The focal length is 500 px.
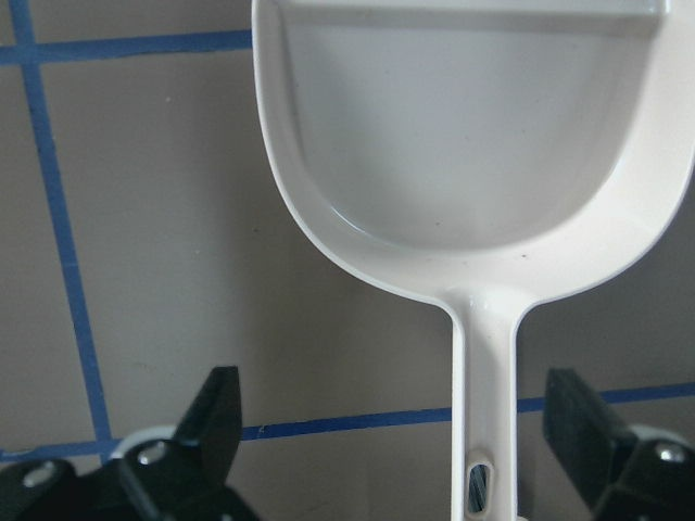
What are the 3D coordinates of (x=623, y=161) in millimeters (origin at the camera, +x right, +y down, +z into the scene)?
(154, -56, 285)

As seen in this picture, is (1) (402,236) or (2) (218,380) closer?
(2) (218,380)

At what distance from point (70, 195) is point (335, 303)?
0.531 feet

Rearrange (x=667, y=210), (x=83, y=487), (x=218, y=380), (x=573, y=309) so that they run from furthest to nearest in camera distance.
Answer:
(x=573, y=309) > (x=667, y=210) > (x=218, y=380) > (x=83, y=487)

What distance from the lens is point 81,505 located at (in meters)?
0.094

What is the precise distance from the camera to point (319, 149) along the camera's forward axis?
0.285m

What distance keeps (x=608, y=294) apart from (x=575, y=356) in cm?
4.6

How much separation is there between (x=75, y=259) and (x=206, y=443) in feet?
0.732

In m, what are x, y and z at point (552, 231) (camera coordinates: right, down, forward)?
(0.118, -0.016, 0.296)

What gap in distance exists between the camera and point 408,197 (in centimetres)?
28.9

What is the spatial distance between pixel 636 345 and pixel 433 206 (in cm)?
17.0

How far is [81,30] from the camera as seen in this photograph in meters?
0.268

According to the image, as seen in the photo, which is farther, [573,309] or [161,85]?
[573,309]

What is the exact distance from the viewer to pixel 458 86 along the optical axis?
0.279 metres

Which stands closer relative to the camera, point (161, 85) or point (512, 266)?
point (161, 85)

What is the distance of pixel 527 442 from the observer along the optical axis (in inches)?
13.15

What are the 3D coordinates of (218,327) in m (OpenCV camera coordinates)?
(-0.080, 0.041, 0.300)

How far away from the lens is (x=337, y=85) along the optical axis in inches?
11.05

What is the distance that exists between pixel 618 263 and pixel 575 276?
0.023 m

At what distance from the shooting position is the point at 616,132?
285 millimetres

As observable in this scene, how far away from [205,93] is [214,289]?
109mm

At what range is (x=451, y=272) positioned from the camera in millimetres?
289

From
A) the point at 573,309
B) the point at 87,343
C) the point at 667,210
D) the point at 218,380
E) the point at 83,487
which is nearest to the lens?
the point at 83,487
